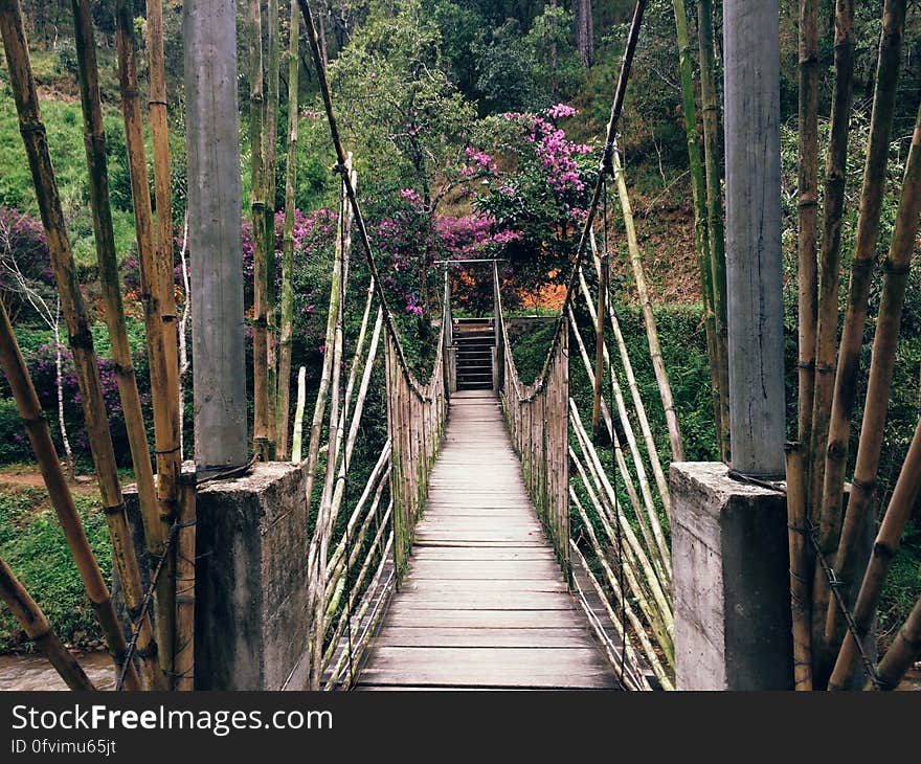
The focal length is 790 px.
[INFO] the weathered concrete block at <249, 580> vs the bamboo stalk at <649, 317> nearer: The weathered concrete block.
